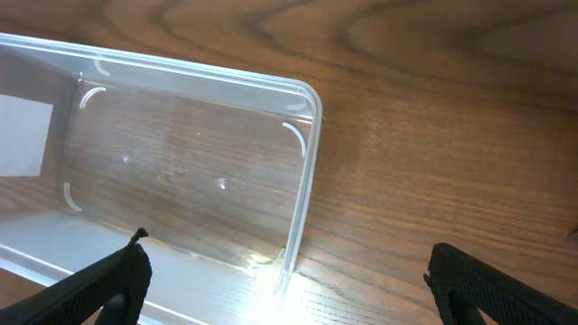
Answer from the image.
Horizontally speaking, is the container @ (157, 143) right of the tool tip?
no
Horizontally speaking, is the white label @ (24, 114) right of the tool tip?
no
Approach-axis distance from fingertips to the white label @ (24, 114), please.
215 mm.
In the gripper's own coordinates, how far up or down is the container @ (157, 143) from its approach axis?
44 mm down.
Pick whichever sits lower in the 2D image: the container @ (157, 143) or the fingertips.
The fingertips.
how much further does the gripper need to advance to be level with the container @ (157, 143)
224 mm forward.
